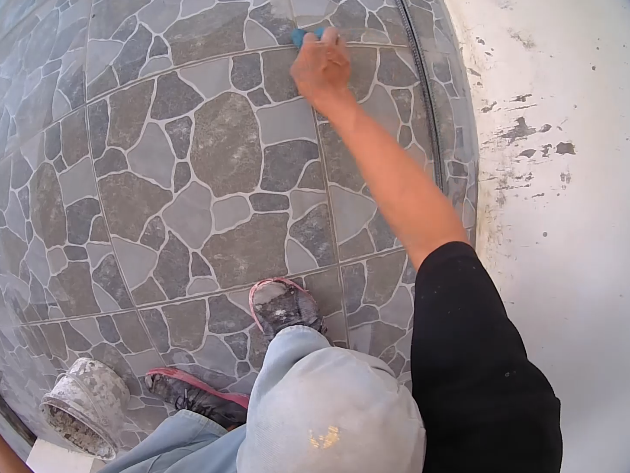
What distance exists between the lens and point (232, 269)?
44.7 cm

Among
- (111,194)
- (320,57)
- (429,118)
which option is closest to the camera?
(320,57)

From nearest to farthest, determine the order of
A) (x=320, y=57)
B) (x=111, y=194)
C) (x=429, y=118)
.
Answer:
(x=320, y=57), (x=111, y=194), (x=429, y=118)

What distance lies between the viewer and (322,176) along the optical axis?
44.5cm

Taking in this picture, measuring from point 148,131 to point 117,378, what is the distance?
54.7cm

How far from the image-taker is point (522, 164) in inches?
15.15

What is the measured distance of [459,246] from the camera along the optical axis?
0.250 meters

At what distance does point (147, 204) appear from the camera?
0.384 m

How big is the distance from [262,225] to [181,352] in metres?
0.317

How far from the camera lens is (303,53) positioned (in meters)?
0.320

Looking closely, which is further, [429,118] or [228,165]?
[429,118]

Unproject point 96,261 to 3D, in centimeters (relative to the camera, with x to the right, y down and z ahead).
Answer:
(-40.9, 4.7, 37.9)

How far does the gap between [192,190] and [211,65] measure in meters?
0.217

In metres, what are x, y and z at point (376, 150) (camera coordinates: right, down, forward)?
(0.074, -0.101, 0.302)

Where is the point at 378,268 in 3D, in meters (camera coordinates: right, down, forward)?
(0.126, 0.063, 0.516)

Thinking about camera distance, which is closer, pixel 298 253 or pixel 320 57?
pixel 320 57

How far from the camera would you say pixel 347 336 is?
1.783 ft

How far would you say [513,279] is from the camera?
459 millimetres

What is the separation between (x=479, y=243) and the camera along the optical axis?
0.555 m

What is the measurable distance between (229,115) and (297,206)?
0.189 metres

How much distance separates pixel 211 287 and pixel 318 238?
21.1cm

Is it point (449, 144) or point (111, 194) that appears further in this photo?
point (449, 144)

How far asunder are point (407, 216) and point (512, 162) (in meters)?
0.342
